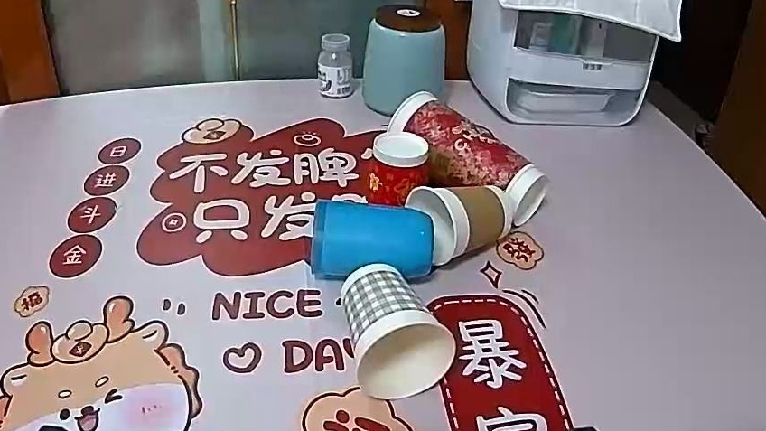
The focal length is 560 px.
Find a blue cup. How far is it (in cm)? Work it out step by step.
Position in the image: (375, 241)
Opposite edges: (312, 239), (433, 239)
Size in the image = 433 - 312 = 121 px
True size ≈ 10.1 cm
Depth = focal length × true size / size in the image = 560 × 10.1 / 121 = 46.7 cm
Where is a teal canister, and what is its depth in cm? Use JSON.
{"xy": [404, 58], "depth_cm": 66.5}
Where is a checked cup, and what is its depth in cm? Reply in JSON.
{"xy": [393, 332], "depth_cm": 36.4}
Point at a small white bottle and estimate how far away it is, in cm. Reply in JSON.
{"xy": [336, 70], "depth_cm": 74.4}
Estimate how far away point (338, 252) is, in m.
0.454
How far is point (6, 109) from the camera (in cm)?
79.9
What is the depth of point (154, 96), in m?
0.792
